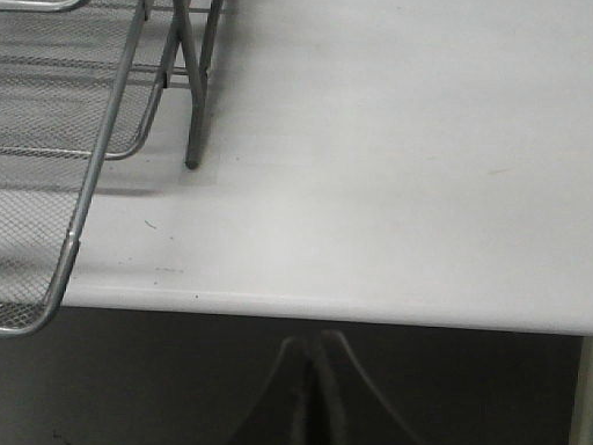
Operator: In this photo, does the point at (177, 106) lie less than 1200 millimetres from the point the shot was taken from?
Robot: yes
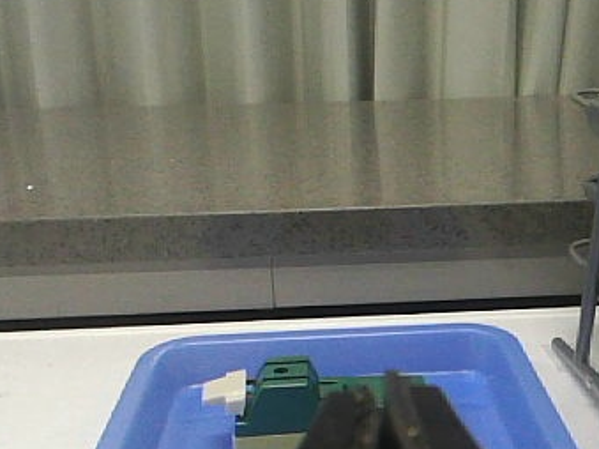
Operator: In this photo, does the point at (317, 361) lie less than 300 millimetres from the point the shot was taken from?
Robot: no
